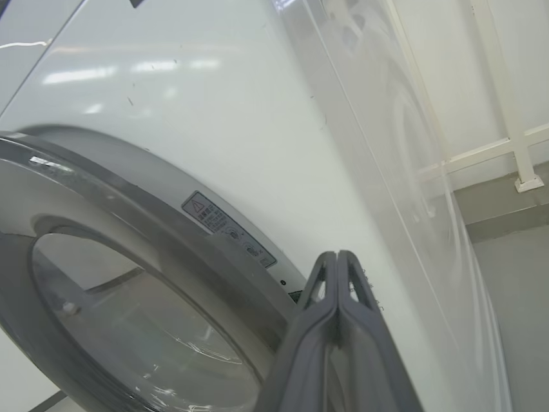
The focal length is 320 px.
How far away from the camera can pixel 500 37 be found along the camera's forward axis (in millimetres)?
674

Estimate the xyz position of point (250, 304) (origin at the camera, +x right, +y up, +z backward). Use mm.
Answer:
(-13, -53, -172)

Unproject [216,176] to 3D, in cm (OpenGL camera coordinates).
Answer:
(-3.4, 1.7, -19.5)

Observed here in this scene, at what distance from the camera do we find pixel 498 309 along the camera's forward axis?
619 mm

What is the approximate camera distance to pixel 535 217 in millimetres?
723

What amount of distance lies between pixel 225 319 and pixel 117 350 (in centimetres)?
34.2

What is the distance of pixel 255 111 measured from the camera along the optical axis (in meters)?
0.168

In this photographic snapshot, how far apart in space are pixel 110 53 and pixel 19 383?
6.023 feet

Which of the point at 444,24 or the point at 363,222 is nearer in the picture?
the point at 363,222

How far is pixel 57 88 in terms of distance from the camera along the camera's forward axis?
223 mm

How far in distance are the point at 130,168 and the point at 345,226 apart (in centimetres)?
13.7

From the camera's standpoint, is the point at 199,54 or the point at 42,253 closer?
the point at 199,54

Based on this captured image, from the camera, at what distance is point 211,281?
169mm

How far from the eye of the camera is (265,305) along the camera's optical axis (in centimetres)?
17.4

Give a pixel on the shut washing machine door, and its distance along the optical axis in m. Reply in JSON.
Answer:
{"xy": [108, 190], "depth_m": 0.175}

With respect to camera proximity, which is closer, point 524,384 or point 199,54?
point 199,54

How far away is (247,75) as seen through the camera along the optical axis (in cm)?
16.1

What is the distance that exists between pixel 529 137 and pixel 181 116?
2.909 feet
